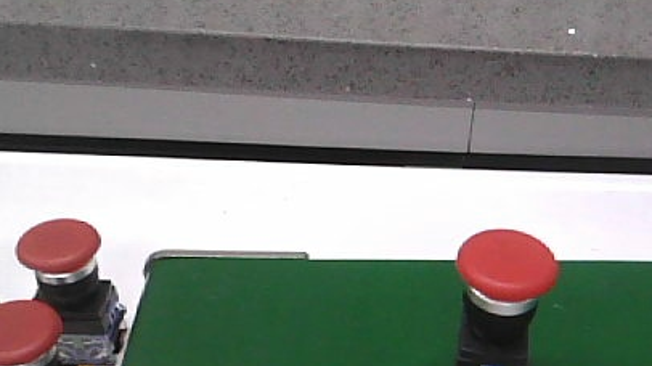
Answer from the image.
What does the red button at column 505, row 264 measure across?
3.7 centimeters
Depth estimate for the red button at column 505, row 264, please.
29.2 centimeters
